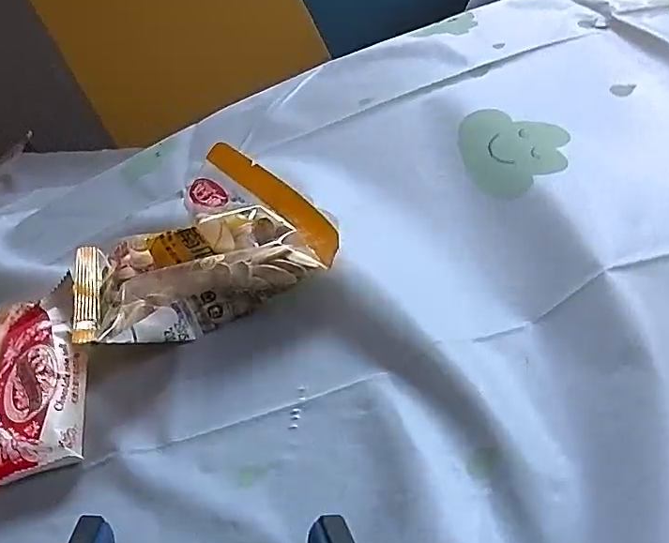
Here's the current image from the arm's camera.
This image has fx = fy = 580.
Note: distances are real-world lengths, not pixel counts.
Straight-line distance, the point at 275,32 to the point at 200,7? Approximately 119 millimeters
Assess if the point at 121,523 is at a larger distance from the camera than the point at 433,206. No
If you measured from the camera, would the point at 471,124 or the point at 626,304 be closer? The point at 626,304
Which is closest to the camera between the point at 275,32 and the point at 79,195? The point at 79,195
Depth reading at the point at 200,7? Approximately 798 millimeters
